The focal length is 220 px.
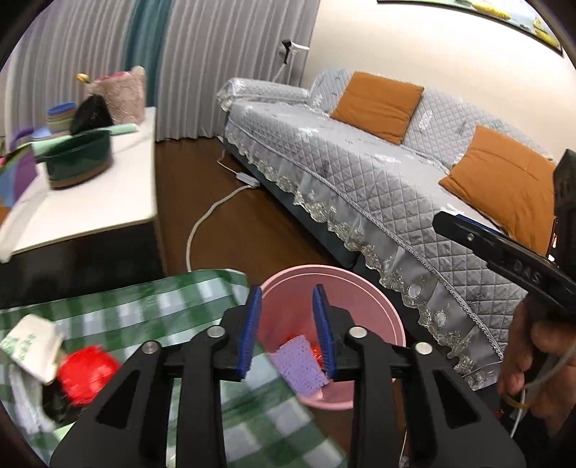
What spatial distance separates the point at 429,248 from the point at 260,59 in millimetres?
2146

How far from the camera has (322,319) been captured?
0.299 feet

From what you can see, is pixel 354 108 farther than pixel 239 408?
Yes

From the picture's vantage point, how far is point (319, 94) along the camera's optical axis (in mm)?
1488

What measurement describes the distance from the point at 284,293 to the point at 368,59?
1.707 meters

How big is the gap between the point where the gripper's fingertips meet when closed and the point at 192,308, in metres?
0.166

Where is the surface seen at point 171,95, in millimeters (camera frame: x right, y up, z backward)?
(-1005, 1202, -1434)

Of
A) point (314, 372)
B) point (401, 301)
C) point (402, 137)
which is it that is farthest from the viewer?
point (402, 137)

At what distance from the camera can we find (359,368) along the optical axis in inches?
2.47

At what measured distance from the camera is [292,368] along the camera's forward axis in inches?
15.08

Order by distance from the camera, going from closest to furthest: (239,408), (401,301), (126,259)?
(239,408)
(126,259)
(401,301)

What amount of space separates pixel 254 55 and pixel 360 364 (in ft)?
7.517

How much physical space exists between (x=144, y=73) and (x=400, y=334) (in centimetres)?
102.9

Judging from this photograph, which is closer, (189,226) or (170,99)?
(189,226)

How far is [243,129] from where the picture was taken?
1.166m

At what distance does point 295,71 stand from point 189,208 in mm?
1813

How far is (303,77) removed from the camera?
1844 mm

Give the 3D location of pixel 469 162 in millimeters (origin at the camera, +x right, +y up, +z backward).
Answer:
(576, 230, -501)

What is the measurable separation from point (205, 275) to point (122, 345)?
0.487 ft

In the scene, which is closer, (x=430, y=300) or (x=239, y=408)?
(x=239, y=408)

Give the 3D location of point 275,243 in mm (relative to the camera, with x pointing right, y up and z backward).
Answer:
(-47, -32, -859)

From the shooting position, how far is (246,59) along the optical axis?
5.067ft

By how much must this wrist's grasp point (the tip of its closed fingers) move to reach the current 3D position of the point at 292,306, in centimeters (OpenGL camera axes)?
(0.8, -10.4, -28.3)

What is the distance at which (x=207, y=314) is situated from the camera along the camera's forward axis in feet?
0.781

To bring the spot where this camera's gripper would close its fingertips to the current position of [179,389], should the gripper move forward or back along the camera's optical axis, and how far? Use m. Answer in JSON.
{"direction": "forward", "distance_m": 0.028}

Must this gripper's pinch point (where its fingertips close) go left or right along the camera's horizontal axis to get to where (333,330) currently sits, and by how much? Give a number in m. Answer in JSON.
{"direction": "right", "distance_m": 0.019}

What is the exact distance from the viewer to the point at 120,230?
187mm
